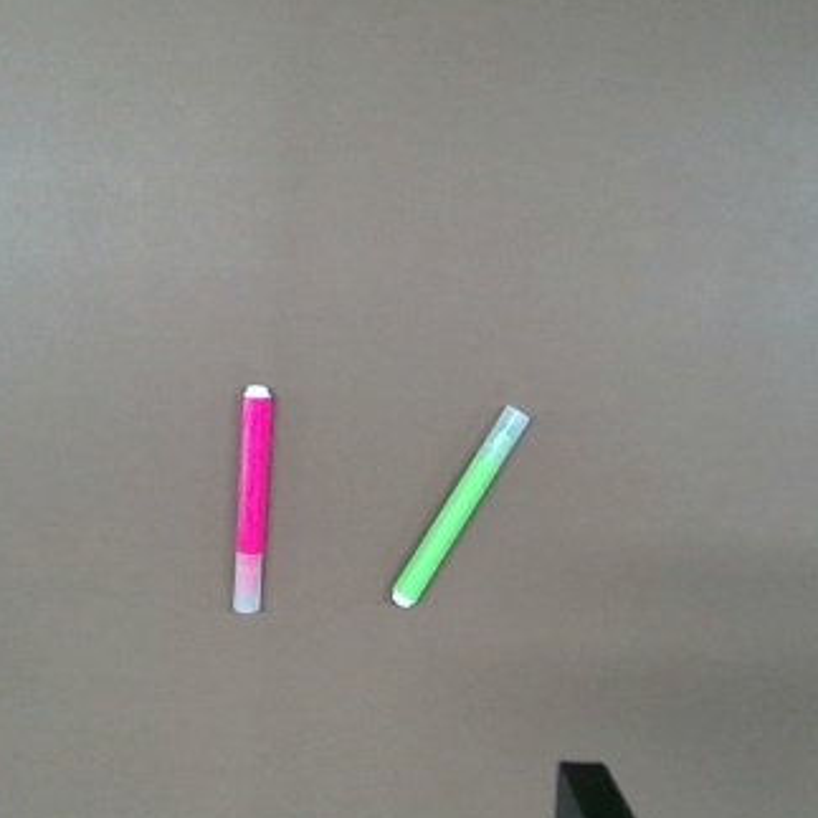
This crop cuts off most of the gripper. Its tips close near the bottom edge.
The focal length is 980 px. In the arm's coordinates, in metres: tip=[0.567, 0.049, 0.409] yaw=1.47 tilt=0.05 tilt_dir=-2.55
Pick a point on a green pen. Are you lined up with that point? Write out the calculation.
Green pen: at (479, 474)
Spot straight below the gripper: (342, 478)
Gap right in the image ≈ 0.079 m
Gap up in the image ≈ 0.003 m
Image right, in the arm's axes = (cos(yaw), sin(yaw)) = (cos(1.47), sin(1.47)) = (0.101, 0.995)
Image up, in the arm's axes = (-sin(yaw), cos(yaw)) = (-0.995, 0.101)
Move = gap right × image right + gap up × image up = 0.079 × (0.101, 0.995) + 0.003 × (-0.995, 0.101) = (0.005, 0.079) m
Target = tip + move = (0.567, 0.049) + (0.005, 0.079) = (0.572, 0.128) m
Length of the move = √(0.005² + 0.079²) = 0.079 m
Lined up (within 0.02 m)? 0.079 ≥ 0.02, so no
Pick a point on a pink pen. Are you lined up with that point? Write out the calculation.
Pink pen: at (254, 401)
Spot straight below the gripper: (342, 478)
Gap right in the image ≈ -0.049 m
Gap up in the image ≈ 0.046 m
Image right, in the arm's axes = (cos(yaw), sin(yaw)) = (cos(1.47), sin(1.47)) = (0.101, 0.995)
Image up, in the arm's axes = (-sin(yaw), cos(yaw)) = (-0.995, 0.101)
Move = gap right × image right + gap up × image up = -0.049 × (0.101, 0.995) + 0.046 × (-0.995, 0.101) = (-0.051, -0.044) m
Target = tip + move = (0.567, 0.049) + (-0.051, -0.044) = (0.516, 0.005) m
Length of the move = √((-0.051)² + (-0.044)²) = 0.067 m
Lined up (within 0.02 m)? 0.067 ≥ 0.02, so no
